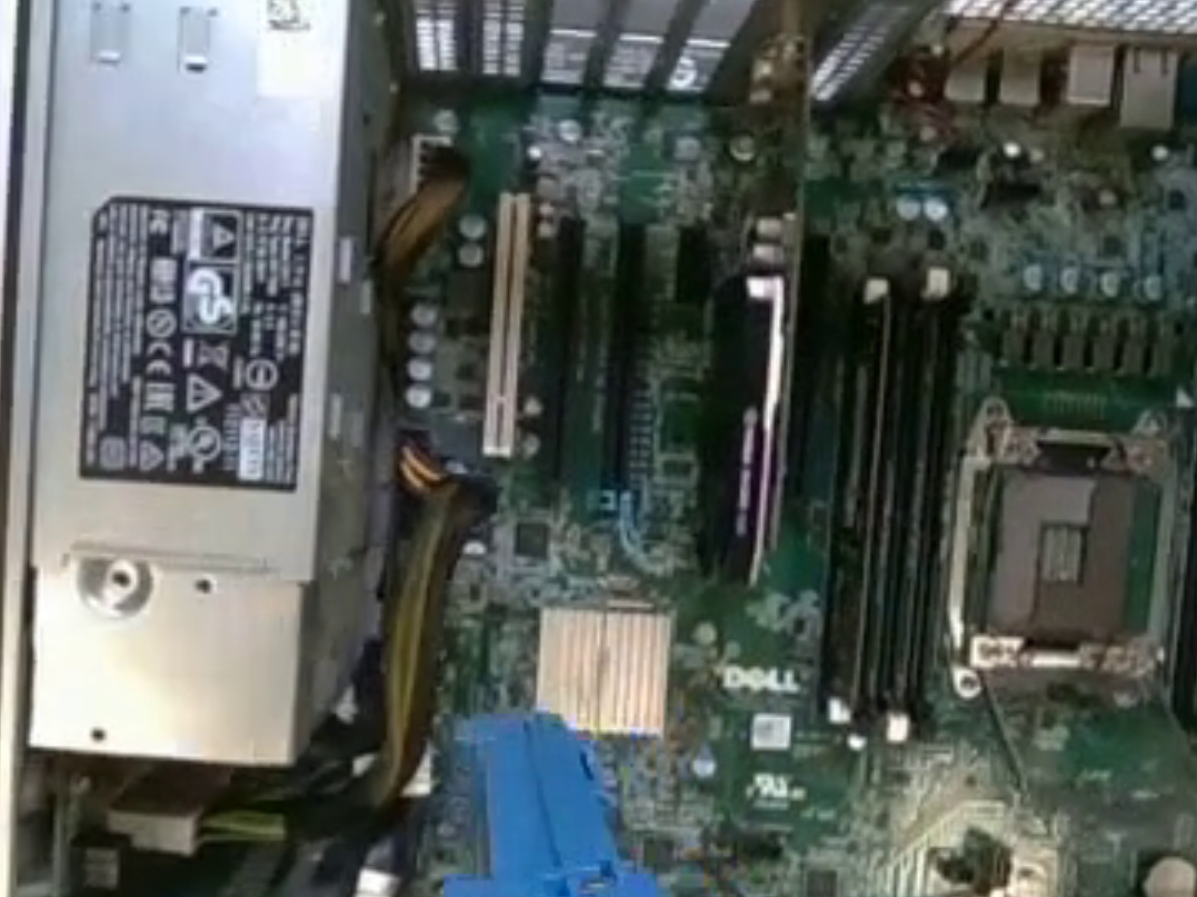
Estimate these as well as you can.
In image terms, the vertical direction the motherboard at pixel (948, 678) must move to reach the CPU socket at pixel (1065, 511) is up.
To bring the CPU socket at pixel (1065, 511) to the horizontal middle of the image, push it to the left.
